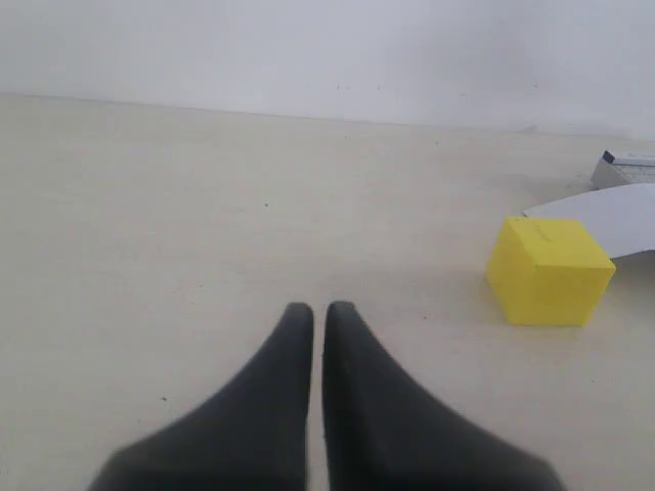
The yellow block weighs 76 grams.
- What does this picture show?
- A robot gripper's dark jaws reach over a pale, mostly empty surface, with a few items off to the right side.
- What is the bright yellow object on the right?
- It is a plain cube-shaped block.
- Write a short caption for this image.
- Gripper above a nearly bare tabletop
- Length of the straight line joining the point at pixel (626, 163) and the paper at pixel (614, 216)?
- Around 12.7 centimeters.
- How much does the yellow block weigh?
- 76 grams
